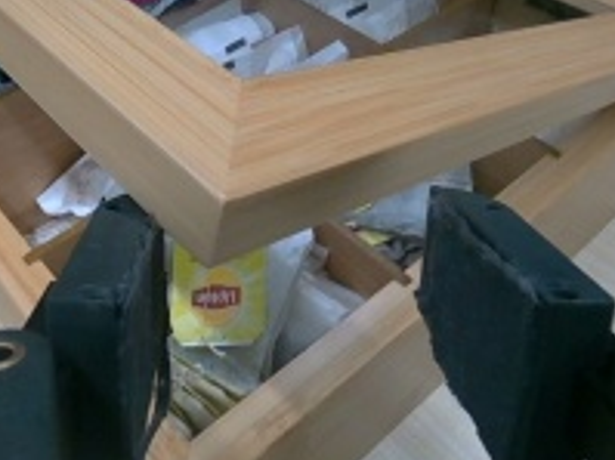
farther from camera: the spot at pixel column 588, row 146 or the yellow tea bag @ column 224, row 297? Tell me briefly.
The more distant is the spot at pixel column 588, row 146.
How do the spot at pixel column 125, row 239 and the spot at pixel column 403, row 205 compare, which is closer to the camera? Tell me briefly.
Should be the spot at pixel column 125, row 239.
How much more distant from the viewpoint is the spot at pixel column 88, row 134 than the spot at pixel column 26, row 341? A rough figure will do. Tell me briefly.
By about 1 inch.
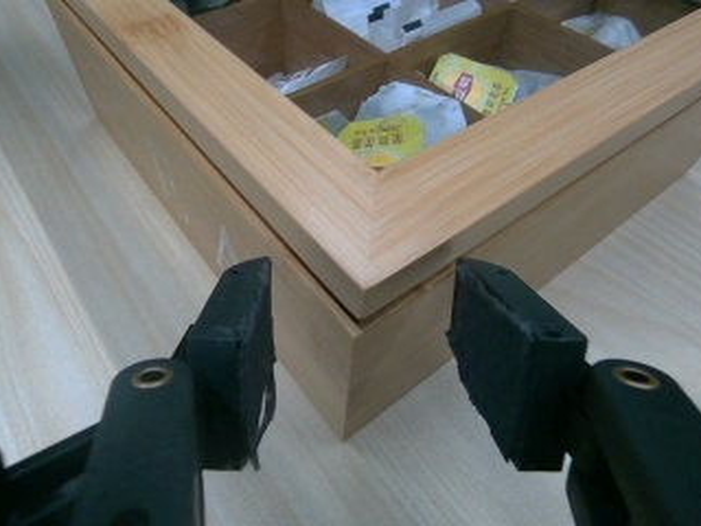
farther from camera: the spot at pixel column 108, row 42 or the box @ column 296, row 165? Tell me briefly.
The more distant is the spot at pixel column 108, row 42.
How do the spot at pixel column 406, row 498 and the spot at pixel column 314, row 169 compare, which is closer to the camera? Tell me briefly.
Should be the spot at pixel column 314, row 169.
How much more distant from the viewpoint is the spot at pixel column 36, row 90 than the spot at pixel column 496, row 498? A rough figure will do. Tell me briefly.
By about 5 inches.
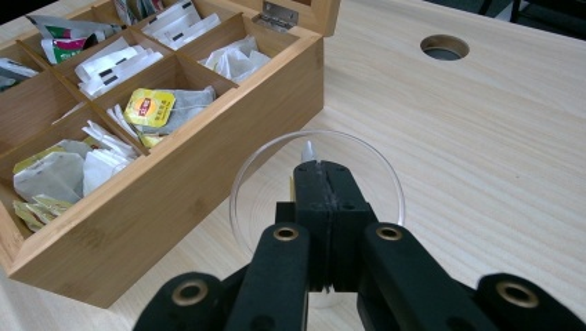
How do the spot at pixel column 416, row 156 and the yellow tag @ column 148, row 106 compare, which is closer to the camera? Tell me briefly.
Should be the yellow tag @ column 148, row 106.
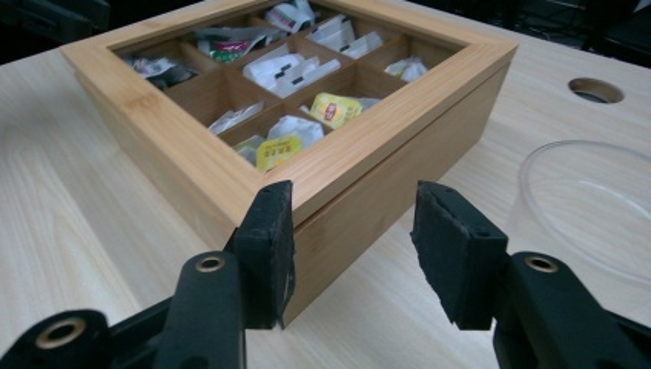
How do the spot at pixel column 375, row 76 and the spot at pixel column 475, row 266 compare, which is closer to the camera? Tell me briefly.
Should be the spot at pixel column 475, row 266.
